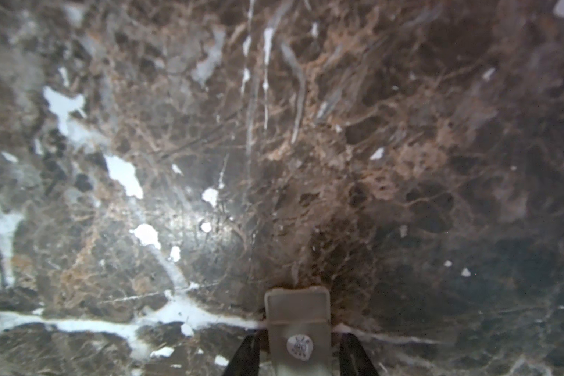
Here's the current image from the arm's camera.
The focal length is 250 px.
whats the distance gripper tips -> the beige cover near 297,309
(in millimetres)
16 mm

